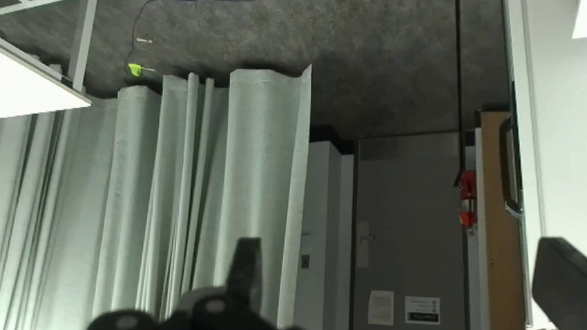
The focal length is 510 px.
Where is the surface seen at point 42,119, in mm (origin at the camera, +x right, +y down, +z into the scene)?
(-2130, -381, 4336)

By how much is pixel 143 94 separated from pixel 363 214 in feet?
9.144

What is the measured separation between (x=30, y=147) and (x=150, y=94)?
1083 millimetres

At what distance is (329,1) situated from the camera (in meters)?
3.275

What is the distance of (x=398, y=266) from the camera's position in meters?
5.461

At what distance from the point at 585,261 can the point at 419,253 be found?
5.483 m

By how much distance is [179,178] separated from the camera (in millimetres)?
4256

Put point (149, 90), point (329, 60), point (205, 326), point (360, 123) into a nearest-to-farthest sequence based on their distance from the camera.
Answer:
1. point (205, 326)
2. point (329, 60)
3. point (149, 90)
4. point (360, 123)

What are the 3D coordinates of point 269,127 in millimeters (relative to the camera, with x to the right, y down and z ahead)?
(-195, -307, 4179)

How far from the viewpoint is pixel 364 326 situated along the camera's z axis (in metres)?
5.451

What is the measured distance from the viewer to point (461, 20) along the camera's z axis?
3396 millimetres

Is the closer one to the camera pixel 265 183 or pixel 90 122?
pixel 265 183

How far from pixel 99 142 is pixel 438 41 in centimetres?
301.3

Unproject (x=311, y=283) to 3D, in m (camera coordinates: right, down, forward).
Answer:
(0.199, 1.290, 5.440)

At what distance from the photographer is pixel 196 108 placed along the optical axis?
4.398 meters

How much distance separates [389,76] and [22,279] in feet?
11.074

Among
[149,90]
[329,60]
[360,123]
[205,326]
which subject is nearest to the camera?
[205,326]

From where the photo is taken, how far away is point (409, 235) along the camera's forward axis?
550.6cm

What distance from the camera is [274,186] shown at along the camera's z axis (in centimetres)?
409.4

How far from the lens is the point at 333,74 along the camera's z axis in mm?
4207

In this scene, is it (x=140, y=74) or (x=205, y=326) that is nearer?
(x=205, y=326)

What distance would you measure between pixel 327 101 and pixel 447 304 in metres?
2.395
